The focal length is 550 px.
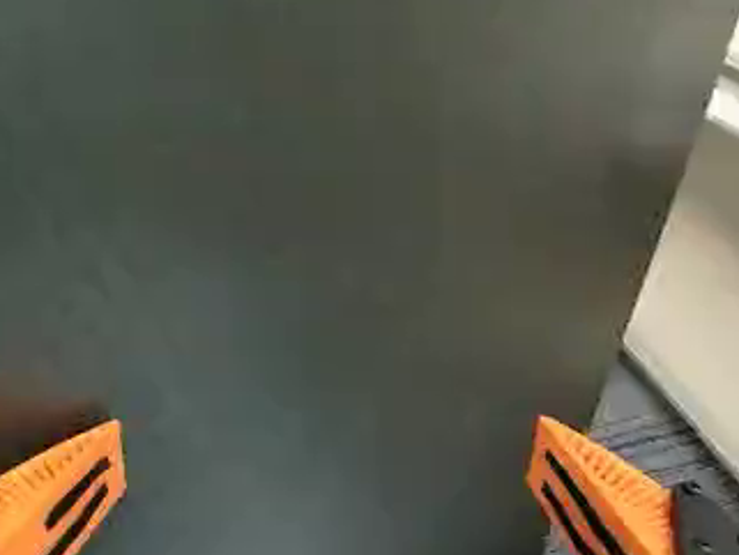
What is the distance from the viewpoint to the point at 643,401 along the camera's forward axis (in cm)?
128.9

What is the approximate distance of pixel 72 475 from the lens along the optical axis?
0.146 m

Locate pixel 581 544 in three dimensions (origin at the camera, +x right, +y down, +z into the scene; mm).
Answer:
(58, 73, 152)

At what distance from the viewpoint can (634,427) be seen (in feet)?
4.055

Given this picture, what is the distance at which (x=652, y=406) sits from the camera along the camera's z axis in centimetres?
127.9

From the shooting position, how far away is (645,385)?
1.325 metres

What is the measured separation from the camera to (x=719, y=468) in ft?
3.809

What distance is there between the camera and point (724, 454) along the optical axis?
114.7 cm

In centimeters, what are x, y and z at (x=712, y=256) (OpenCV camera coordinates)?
(66.5, -3.9, 114.4)

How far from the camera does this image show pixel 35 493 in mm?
129

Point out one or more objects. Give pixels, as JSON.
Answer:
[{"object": "door", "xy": [249, 194]}]
